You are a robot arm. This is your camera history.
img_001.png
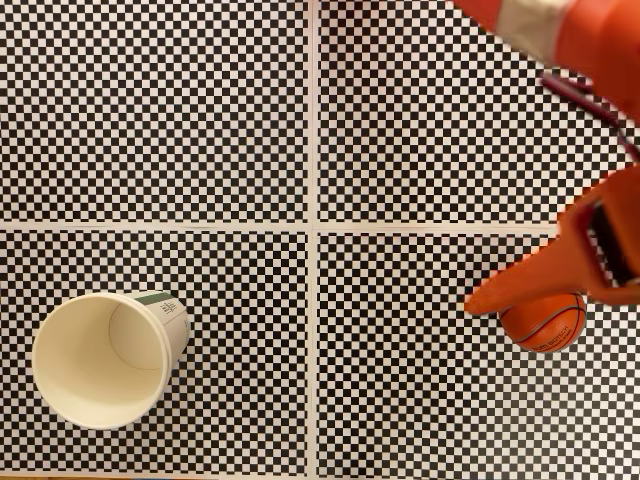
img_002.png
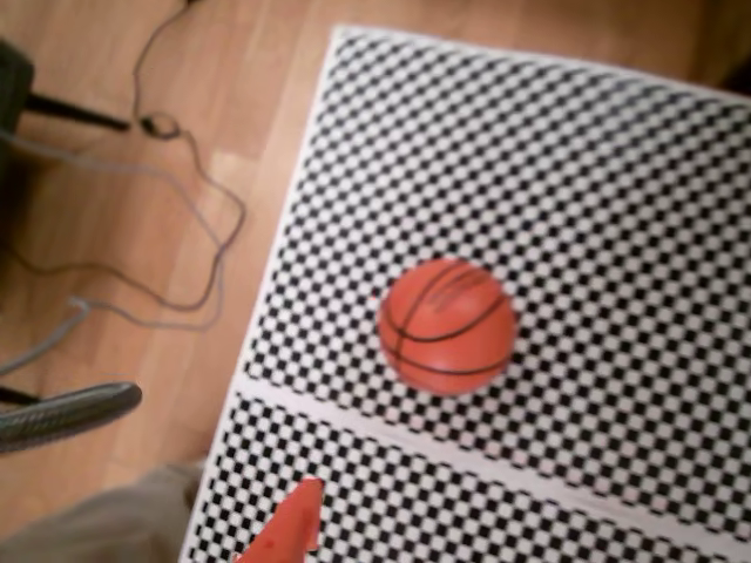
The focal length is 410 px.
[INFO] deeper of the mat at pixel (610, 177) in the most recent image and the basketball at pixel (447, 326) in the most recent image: the mat
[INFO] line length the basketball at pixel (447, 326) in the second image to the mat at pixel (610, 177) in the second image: 12.9 cm
